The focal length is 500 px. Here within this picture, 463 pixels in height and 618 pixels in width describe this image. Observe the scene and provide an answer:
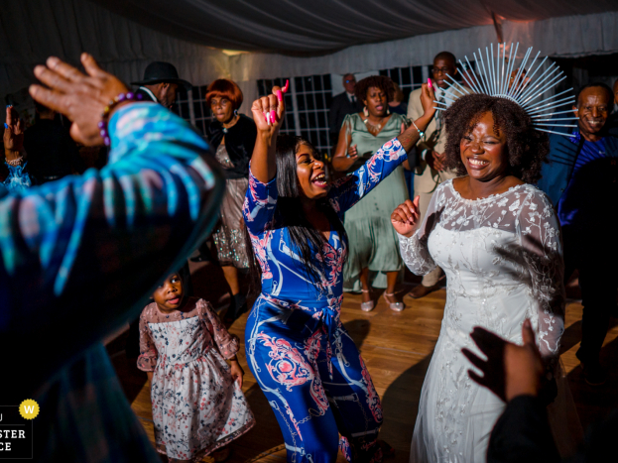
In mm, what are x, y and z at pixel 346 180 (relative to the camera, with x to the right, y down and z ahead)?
(182, -244, 2411)

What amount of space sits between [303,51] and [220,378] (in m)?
8.76

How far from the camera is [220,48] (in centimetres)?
1022

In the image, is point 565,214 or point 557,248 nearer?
point 557,248

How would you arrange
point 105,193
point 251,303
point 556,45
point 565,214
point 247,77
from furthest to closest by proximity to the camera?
point 247,77 > point 556,45 > point 251,303 > point 565,214 > point 105,193

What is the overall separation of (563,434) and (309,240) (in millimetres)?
1283

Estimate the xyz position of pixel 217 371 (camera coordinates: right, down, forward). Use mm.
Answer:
(-460, 705, 2530)

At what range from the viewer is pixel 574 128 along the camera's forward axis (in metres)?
3.33

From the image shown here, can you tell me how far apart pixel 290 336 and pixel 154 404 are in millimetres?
956

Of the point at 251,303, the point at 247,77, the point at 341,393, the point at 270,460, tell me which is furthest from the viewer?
the point at 247,77

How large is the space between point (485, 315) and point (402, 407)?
1.29 m

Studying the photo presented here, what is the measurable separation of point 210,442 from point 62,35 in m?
6.43

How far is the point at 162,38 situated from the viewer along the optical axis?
28.6 feet

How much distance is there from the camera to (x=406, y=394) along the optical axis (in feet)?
10.1

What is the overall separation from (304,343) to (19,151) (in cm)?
209

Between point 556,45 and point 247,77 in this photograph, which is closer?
point 556,45

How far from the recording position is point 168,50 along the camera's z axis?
8.88 meters

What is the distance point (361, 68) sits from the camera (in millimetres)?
9827

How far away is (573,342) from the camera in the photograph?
358cm

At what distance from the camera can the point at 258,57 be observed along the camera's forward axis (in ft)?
35.0

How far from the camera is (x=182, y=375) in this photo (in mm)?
2449

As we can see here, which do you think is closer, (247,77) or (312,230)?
(312,230)

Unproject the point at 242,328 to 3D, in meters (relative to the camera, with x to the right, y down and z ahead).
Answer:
(-0.56, 0.82, 4.24)
